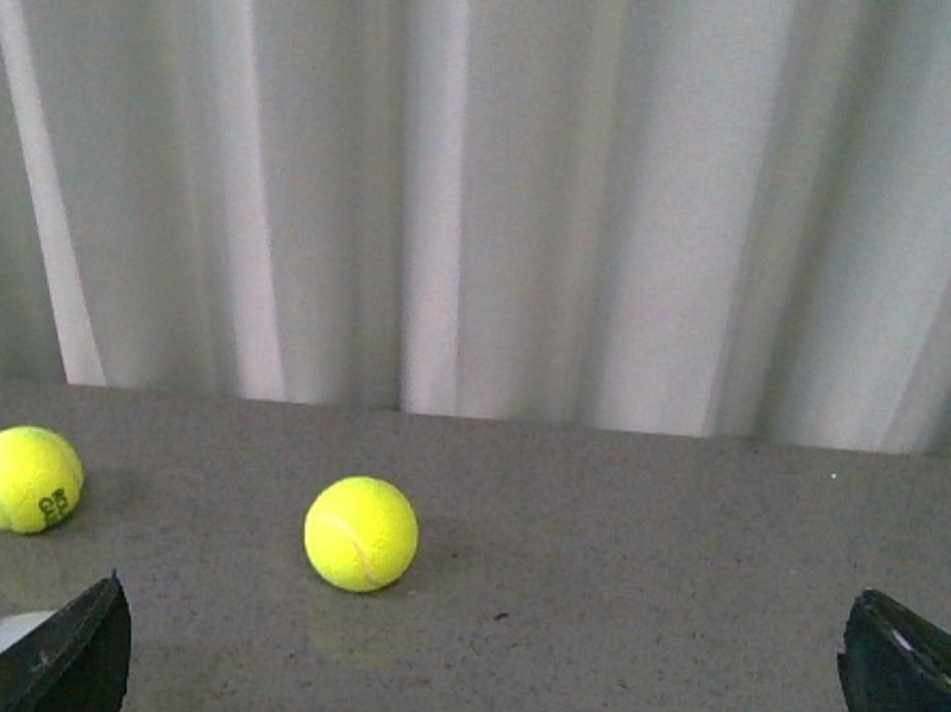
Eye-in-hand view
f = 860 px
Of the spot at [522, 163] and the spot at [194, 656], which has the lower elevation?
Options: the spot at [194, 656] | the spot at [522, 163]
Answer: the spot at [194, 656]
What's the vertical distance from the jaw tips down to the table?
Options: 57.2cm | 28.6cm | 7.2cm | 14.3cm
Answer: 28.6cm
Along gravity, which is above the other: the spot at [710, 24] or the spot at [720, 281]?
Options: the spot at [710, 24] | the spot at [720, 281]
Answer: the spot at [710, 24]
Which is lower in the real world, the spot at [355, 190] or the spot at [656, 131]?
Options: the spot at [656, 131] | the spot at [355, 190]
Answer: the spot at [355, 190]
